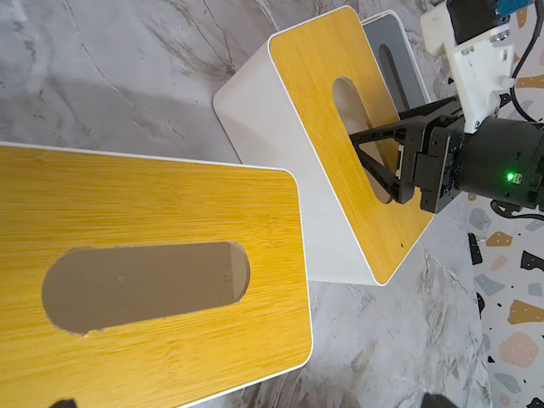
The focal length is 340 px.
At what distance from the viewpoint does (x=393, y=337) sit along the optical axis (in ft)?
1.45

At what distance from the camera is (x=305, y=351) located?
229 mm

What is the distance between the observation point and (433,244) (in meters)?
0.54

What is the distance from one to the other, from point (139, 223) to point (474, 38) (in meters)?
0.23

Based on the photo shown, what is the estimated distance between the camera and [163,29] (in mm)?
311

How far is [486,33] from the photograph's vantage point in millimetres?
224

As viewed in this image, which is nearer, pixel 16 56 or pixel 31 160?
pixel 31 160

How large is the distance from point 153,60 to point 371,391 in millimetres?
406

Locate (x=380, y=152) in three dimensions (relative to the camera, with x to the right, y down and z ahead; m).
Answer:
(0.091, -0.039, 0.298)

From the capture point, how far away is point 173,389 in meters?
0.17

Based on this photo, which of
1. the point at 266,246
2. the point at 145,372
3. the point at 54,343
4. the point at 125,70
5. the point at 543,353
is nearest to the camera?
the point at 54,343

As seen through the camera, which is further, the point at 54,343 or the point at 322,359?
the point at 322,359

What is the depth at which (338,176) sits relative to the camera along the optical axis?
0.886 feet

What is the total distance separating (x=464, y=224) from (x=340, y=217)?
0.43 m

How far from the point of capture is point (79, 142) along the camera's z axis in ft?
0.83

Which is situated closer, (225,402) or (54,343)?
(54,343)

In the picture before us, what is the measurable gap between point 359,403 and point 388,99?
309 millimetres

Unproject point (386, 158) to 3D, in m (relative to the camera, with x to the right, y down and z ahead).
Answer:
(0.096, -0.035, 0.300)

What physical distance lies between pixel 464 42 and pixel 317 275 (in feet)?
0.67

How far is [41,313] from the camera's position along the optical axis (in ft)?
0.47

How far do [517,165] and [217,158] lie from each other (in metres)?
0.23

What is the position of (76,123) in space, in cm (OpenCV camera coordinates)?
(-14.8, -5.6, 25.3)

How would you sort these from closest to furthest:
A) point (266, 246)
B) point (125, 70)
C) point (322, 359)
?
point (266, 246) < point (125, 70) < point (322, 359)
